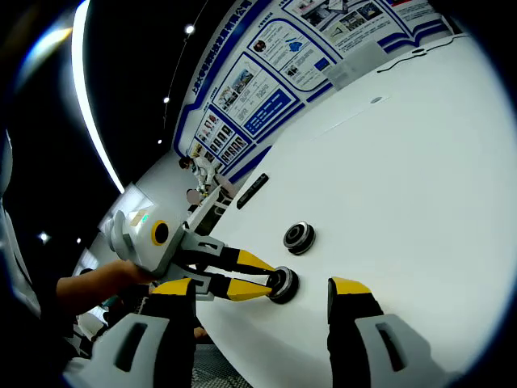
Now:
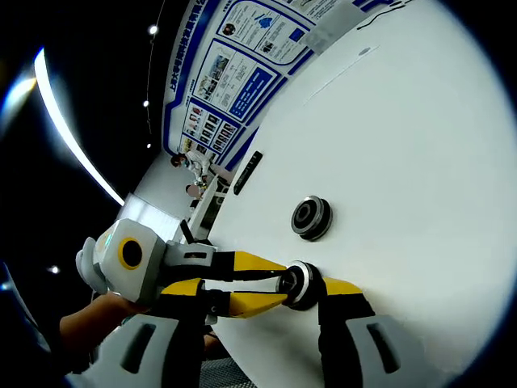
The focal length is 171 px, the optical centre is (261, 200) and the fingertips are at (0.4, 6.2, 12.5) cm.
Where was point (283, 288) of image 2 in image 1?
[269, 283]
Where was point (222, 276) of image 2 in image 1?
[224, 267]
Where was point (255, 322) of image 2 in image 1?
[240, 308]
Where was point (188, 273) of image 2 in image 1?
[199, 258]
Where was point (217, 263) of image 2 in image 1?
[224, 255]
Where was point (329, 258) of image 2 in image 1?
[307, 268]
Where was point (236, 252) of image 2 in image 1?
[240, 250]
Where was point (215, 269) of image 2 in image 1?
[221, 259]
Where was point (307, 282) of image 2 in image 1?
[287, 283]
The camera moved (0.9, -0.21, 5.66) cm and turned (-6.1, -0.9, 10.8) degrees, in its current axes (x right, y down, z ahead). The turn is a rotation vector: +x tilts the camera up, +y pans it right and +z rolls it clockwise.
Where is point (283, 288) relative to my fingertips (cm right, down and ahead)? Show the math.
In image 1: (269, 283)
Lens distortion: small
Without the rotation = (269, 283) rotated by (6.1, 0.9, -10.8) degrees = (284, 259)
Shift in y = 259 - 288 = -29 px
Pixels from centre = 259 - 200 = 59 px
Depth = (focal length * move down - pixels from centre * move ahead) / shift = (171 * (-0.21) - 59 * 5.66) / (-29) = (-35.91 - 333.94) / (-29) = -369.85 / (-29) = 12.8 cm
Right of the camera ~ 1.8 cm
Down from the camera ~ 7.3 cm
From the fingertips = (right, down, depth) - fingertips = (1.8, 7.3, 12.8) - (0.4, 6.2, 12.5) = (1.4, 1.1, 0.3) cm
Between the fingers? maybe
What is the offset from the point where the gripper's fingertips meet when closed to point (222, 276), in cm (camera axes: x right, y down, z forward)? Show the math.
In image 1: (224, 267)
Lens distortion: small
Without the rotation = (224, 267) rotated by (6.1, 0.9, -10.8) degrees = (239, 252)
Shift in y = 252 - 276 = -24 px
Pixels from centre = 252 - 200 = 52 px
Depth = (focal length * move down - pixels from centre * move ahead) / shift = (171 * (-0.21) - 52 * 5.66) / (-24) = (-35.91 - 294.32) / (-24) = -330.23 / (-24) = 13.8 cm
Right of the camera ~ -3.5 cm
Down from the camera ~ 6.7 cm
From the fingertips = (right, down, depth) - fingertips = (-3.5, 6.7, 13.8) - (0.4, 6.2, 12.5) = (-3.9, 0.5, 1.3) cm
Between the fingers? maybe
